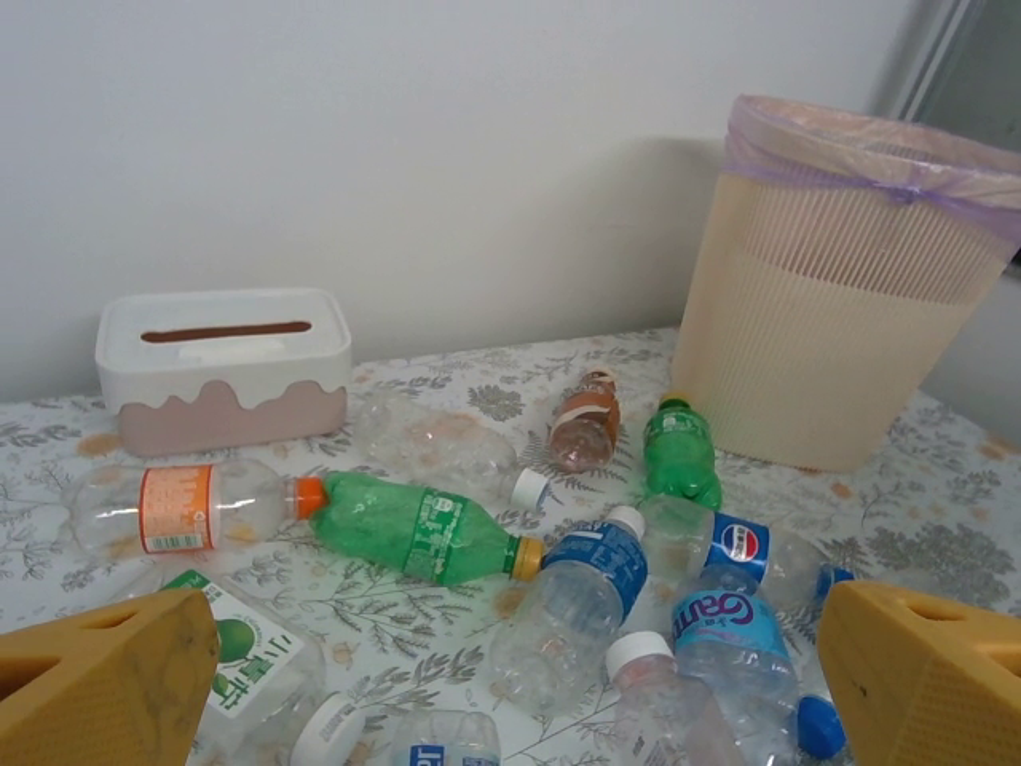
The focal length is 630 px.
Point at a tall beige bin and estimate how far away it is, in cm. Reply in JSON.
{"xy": [846, 319], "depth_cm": 52.4}
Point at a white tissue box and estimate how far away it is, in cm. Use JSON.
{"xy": [224, 383], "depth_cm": 48.8}
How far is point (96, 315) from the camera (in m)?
0.580
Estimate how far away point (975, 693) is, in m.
0.064
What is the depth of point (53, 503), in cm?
45.6
